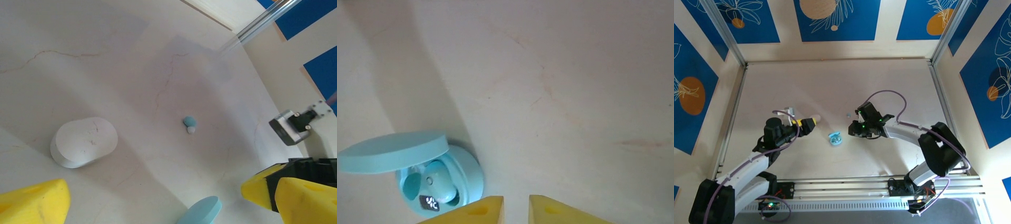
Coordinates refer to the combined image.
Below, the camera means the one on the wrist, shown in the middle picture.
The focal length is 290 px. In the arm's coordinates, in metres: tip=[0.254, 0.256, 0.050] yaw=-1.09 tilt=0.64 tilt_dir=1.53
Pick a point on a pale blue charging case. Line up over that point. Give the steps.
Pale blue charging case: pixel (438, 177)
Where the gripper would land: (564, 172)
Gap right in the image ≈ -0.056 m
Gap up in the image ≈ -0.008 m
Image right, in the arm's axes = (cos(yaw), sin(yaw)) = (cos(-1.09), sin(-1.09)) = (0.462, -0.887)
Image up, in the arm's axes = (-sin(yaw), cos(yaw)) = (0.887, 0.462)
Move = gap right · image right + gap up · image up = -0.056 · (0.462, -0.887) + (-0.008) · (0.887, 0.462) = (-0.033, 0.046) m
New position = tip + move = (0.254, 0.256) + (-0.033, 0.046) = (0.221, 0.302) m
Distance to move = √((-0.033)² + 0.046²) = 0.057 m
Lined up already (within 0.02 m)? 0.057 ≥ 0.02, so no
